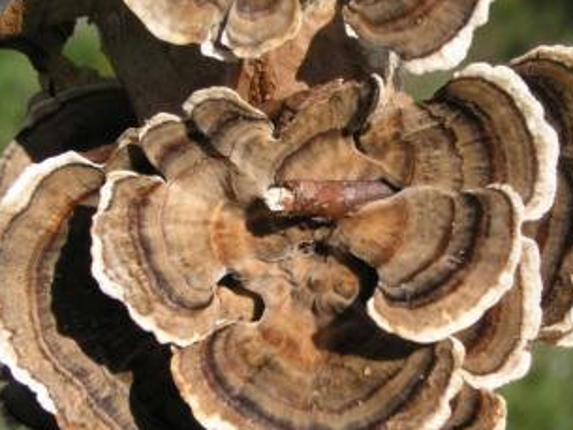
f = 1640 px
The distance between the camera and the brown fungus cap at (316, 267) comes out to 25.6 cm.
The distance separating the brown fungus cap at (316, 267) and the point at (239, 333) is roughly 1.6 cm.
As the crow flies, the point at (568, 81) to the tan banded fungus at (92, 348) is 9.0 cm.
